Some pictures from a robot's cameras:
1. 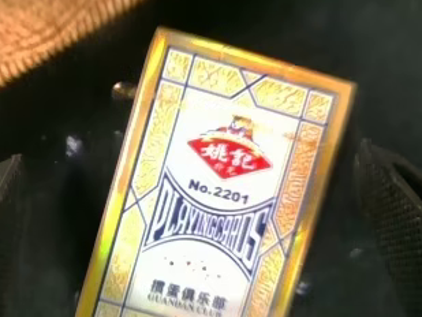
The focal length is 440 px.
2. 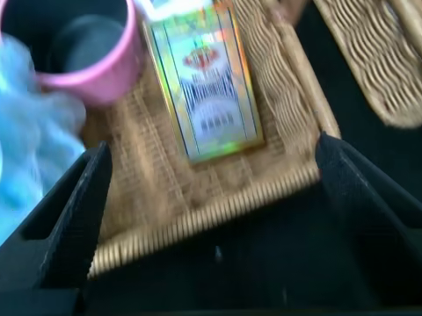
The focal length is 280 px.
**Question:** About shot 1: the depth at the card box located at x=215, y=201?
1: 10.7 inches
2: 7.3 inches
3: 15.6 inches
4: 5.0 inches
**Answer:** 4

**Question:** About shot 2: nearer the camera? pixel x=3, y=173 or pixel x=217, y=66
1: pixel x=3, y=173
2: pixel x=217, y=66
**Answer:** 1

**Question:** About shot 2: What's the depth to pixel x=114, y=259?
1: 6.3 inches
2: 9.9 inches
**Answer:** 1

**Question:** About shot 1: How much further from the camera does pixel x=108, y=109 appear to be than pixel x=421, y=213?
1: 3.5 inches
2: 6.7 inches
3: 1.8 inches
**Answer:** 3

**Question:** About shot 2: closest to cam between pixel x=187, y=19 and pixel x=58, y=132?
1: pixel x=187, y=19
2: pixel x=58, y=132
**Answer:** 2

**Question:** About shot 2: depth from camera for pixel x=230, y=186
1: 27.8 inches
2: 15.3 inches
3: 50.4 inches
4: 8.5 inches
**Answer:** 4

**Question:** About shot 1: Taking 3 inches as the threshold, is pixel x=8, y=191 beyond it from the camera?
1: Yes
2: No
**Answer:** 1

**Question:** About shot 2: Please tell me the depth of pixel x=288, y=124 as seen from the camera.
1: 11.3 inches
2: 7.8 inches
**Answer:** 2

